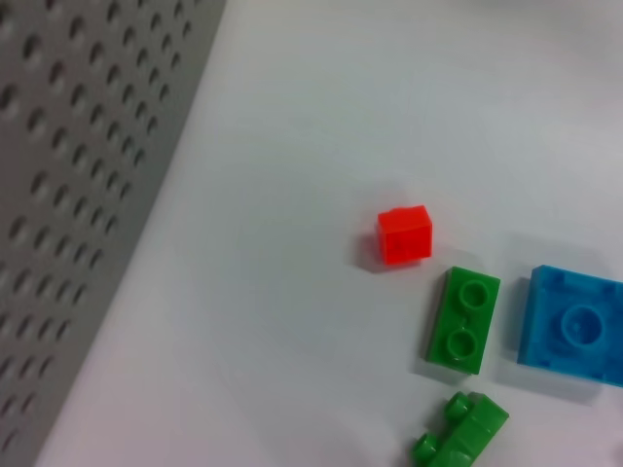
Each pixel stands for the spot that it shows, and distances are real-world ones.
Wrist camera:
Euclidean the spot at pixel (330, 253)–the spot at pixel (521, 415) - 80 mm.
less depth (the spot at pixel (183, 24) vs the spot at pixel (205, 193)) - The spot at pixel (183, 24).
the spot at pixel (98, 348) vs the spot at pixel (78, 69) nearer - The spot at pixel (78, 69).
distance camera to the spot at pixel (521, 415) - 190 mm.
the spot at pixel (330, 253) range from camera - 200 mm.
